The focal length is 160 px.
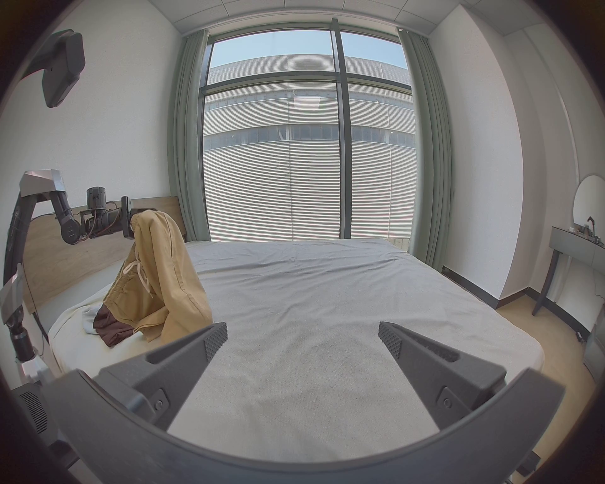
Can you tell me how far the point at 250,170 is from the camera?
1466 mm

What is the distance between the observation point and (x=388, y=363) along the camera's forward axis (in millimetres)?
309

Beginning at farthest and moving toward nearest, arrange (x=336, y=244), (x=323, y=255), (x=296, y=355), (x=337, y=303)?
1. (x=336, y=244)
2. (x=323, y=255)
3. (x=337, y=303)
4. (x=296, y=355)

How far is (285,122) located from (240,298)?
1.569 m

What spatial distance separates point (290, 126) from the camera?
1367 mm

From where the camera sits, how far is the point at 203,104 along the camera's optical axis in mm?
1251

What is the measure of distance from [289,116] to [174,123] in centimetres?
115.2

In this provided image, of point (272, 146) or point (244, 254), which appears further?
point (272, 146)

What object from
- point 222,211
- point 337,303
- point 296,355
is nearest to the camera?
point 296,355

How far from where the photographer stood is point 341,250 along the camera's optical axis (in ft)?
3.880

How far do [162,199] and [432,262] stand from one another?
2.709 metres

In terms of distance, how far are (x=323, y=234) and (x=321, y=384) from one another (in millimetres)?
1423

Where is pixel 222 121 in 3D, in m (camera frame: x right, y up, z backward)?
(-0.802, 1.231, -1.327)

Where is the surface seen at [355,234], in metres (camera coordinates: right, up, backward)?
(0.517, 0.070, -1.524)

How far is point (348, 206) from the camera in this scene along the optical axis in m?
1.445

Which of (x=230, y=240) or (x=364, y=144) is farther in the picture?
(x=230, y=240)

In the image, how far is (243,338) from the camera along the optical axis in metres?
0.426

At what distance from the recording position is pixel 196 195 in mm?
1352

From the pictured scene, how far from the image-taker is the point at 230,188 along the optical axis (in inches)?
59.00

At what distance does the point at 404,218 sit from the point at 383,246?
53.7 centimetres

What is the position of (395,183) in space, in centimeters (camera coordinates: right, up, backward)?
(92.5, 57.9, -141.6)

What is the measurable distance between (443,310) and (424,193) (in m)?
1.272

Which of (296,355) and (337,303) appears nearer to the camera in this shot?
(296,355)
